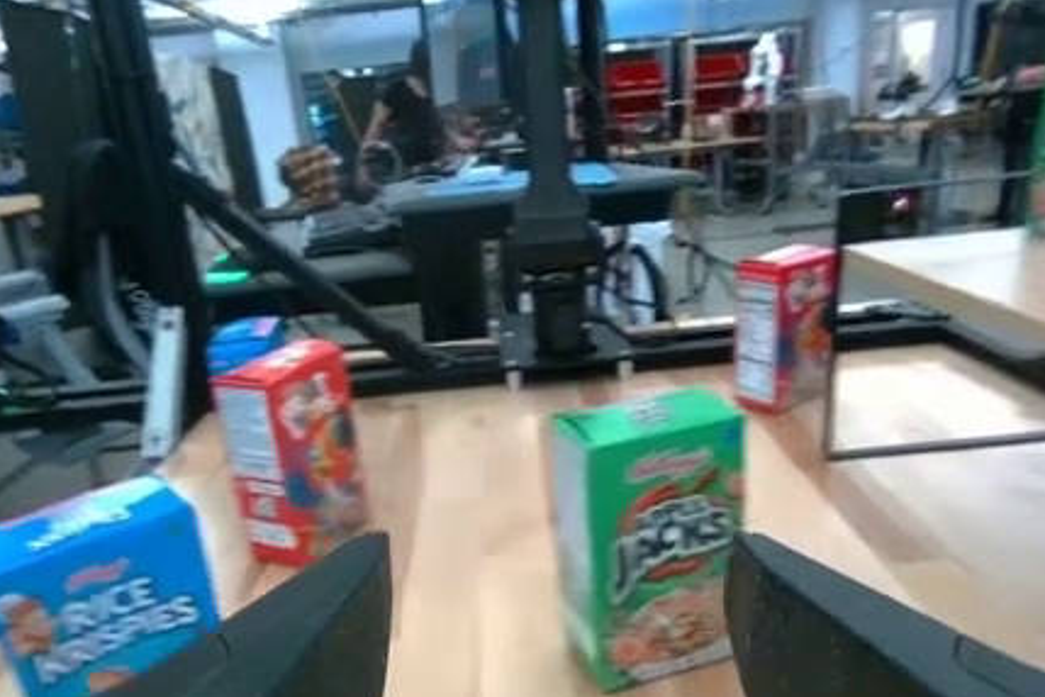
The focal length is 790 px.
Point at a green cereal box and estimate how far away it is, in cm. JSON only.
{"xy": [644, 452], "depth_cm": 31.4}
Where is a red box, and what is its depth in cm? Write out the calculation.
Position in the image: (288, 425)
Edges: (233, 468), (354, 440)
Size in the image = √((354 − 233)² + (468 − 440)²) = 124 px
Real size ≈ 7.5 cm
Depth = focal length × real size ÷ size in the image = 790 × 7.5 ÷ 124 = 47.8 cm
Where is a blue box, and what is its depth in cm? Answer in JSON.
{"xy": [93, 573], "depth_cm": 28.0}
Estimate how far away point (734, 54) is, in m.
4.004
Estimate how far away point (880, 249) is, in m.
0.466
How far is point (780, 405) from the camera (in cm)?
63.4
